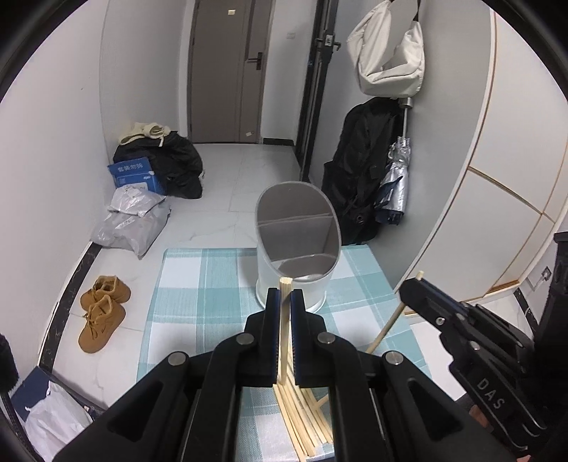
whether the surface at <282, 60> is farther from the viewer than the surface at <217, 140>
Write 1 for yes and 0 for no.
0
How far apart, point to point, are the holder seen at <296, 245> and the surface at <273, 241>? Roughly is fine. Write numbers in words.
Four centimetres
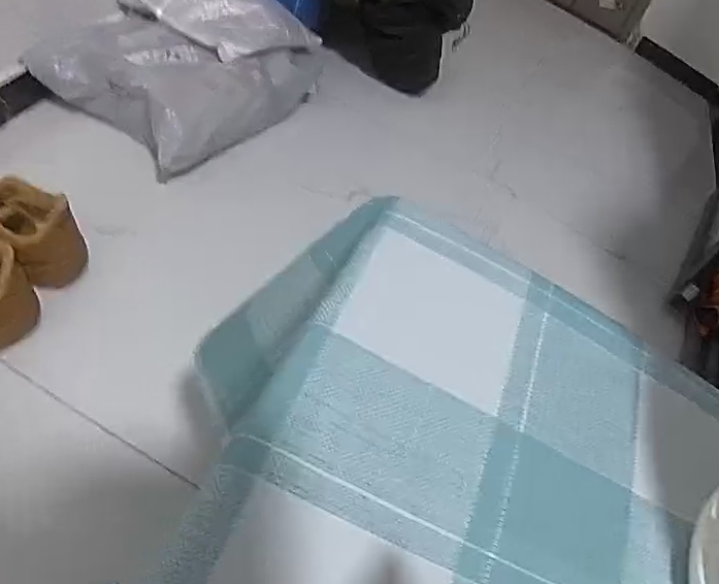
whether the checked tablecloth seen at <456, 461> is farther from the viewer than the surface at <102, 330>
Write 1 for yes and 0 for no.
0
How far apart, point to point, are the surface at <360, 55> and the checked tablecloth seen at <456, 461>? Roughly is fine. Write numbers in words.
One hundred nineteen centimetres
